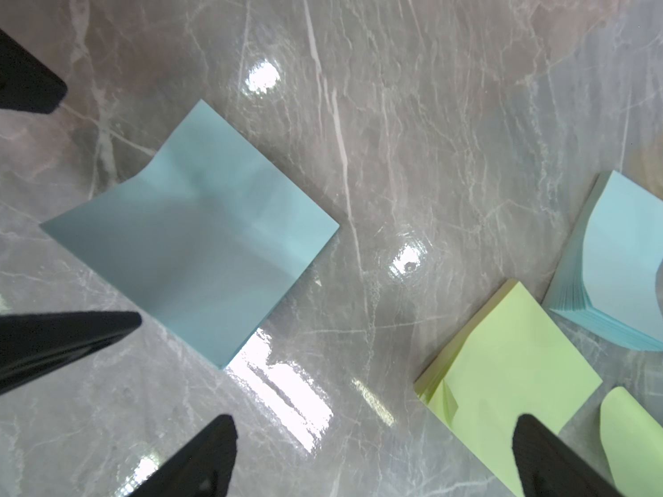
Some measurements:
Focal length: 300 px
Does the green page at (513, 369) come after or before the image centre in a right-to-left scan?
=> before
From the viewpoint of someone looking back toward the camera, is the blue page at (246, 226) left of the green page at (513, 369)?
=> no
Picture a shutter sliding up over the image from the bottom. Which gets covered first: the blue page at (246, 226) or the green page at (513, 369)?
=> the green page
